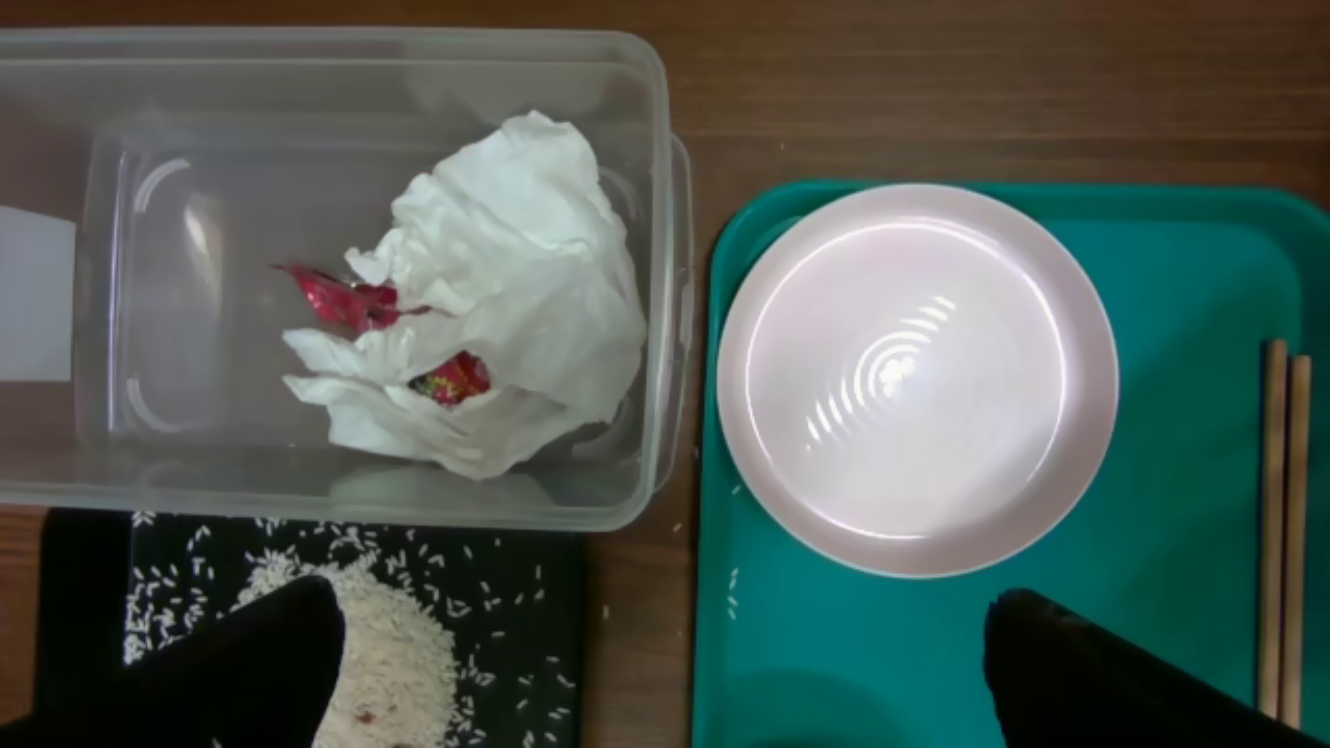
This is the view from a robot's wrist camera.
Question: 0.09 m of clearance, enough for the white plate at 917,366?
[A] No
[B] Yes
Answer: [A] No

